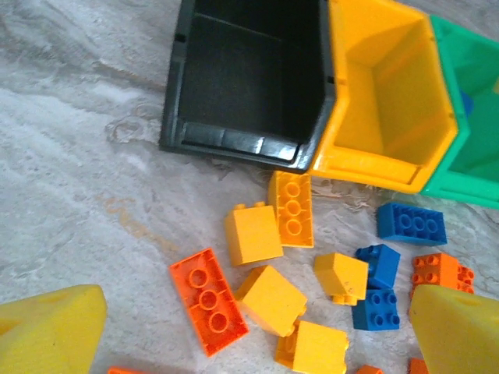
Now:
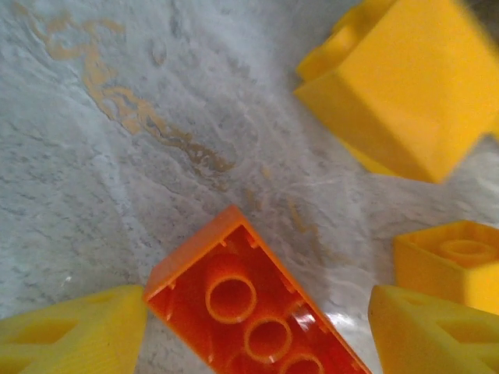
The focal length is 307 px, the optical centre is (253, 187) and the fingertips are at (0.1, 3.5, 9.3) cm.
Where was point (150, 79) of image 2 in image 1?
[144, 217]
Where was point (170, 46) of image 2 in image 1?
[152, 205]
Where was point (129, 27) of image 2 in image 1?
[137, 200]
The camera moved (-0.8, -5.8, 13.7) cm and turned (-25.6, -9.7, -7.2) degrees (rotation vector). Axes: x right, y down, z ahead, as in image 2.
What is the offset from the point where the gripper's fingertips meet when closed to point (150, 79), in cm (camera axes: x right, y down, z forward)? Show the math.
Same point in image 1: (144, 217)
Lens distortion: small
With the camera's turn undone = (144, 217) rotated by (25.6, 9.7, 7.2) degrees = (201, 66)
Disparity in x = 201 - 150 = 51 px
Pixels from centre = 201 - 253 = -52 px
Depth = (focal length * move right - pixels from centre * move ahead) / disparity = (307 * (-0.8) - (-52) * 13.7) / 51 = (-245.6 - (-712.4)) / 51 = 466.8 / 51 = 9.2 cm
Right of the camera = (x - centre x) * depth / focal length = (150 - 253) * 9.2 / 307 = -3.1 cm
Down from the camera = (y - centre y) * depth / focal length = (79 - 187) * 9.2 / 307 = -3.2 cm
Offset = (right, down, depth) - fingertips = (-3.1, -3.2, 9.2) - (0.1, 3.5, 9.3) = (-3.2, -6.7, -0.1) cm
Between the fingers? no
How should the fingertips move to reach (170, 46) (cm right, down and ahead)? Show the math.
Same point in image 1: (152, 205)
Lens distortion: small
With the camera's turn undone = (152, 205) rotated by (25.6, 9.7, 7.2) degrees = (209, 53)
Disparity in x = 209 - 170 = 39 px
Pixels from centre = 209 - 253 = -44 px
Depth = (focal length * move right - pixels from centre * move ahead) / disparity = (307 * (-0.8) - (-44) * 13.7) / 39 = (-245.6 - (-602.8)) / 39 = 357.2 / 39 = 9.2 cm
Right of the camera = (x - centre x) * depth / focal length = (170 - 253) * 9.2 / 307 = -2.5 cm
Down from the camera = (y - centre y) * depth / focal length = (46 - 187) * 9.2 / 307 = -4.2 cm
Offset = (right, down, depth) - fingertips = (-2.5, -4.2, 9.2) - (0.1, 3.5, 9.3) = (-2.6, -7.7, -0.1) cm
Between the fingers? no
